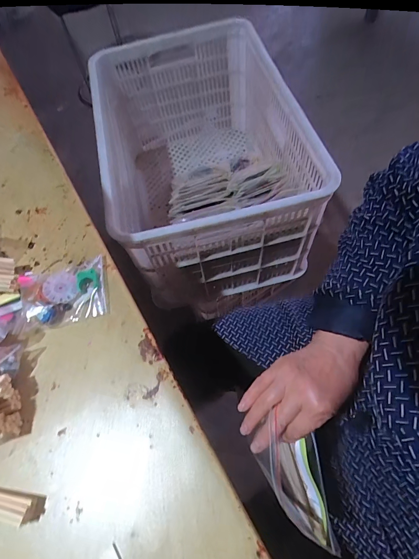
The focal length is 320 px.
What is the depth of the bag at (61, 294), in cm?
39.1
